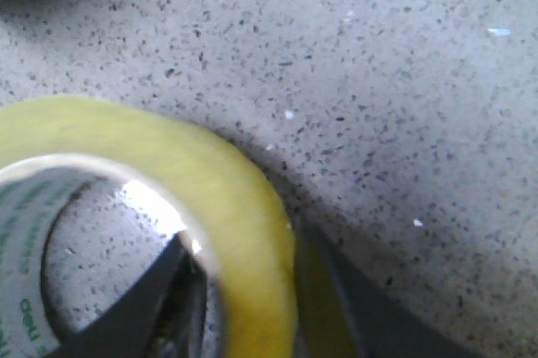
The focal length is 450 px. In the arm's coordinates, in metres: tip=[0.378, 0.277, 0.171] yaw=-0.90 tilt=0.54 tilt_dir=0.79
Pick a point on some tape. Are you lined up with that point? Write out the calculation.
Tape: pixel (16, 165)
Going straight down, the gripper lands at: (250, 261)
Error right in the picture ≈ -0.060 m
Error up in the picture ≈ 0.026 m
Picture right, in the arm's axes = (cos(yaw), sin(yaw)) = (cos(-0.90), sin(-0.90)) = (0.622, -0.783)
Picture up, in the arm's axes = (-sin(yaw), cos(yaw)) = (0.783, 0.622)
Move = error right × picture right + error up × picture up = -0.060 × (0.622, -0.783) + 0.026 × (0.783, 0.622) = (-0.017, 0.063) m
New position = tip + move = (0.378, 0.277) + (-0.017, 0.063) = (0.361, 0.340) m
Length of the move = √((-0.017)² + 0.063²) = 0.065 m
Lined up (within 0.02 m)? 0.065 ≥ 0.02, so no
